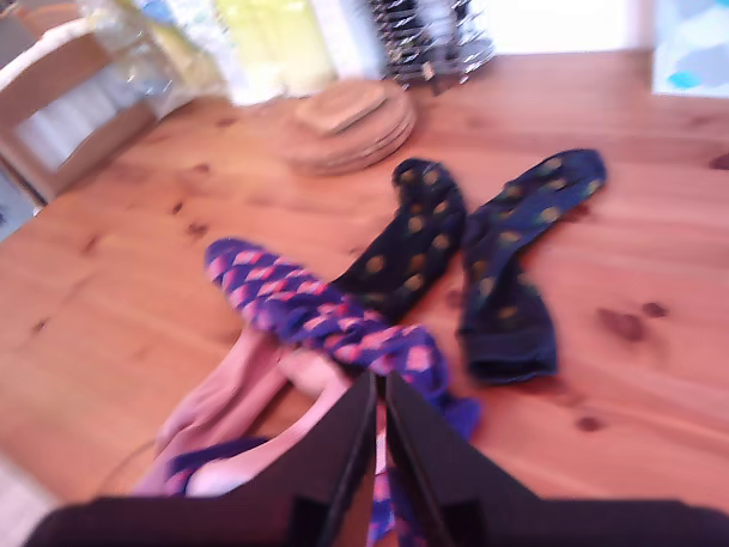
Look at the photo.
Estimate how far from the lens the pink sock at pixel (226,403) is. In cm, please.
Approximately 42.8 cm
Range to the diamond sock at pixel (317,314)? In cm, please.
Approximately 42.9 cm
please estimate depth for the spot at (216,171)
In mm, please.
Approximately 764 mm
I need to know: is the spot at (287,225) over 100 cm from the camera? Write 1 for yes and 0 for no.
0
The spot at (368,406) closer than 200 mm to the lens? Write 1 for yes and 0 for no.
1
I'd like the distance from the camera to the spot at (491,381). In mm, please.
Approximately 380 mm
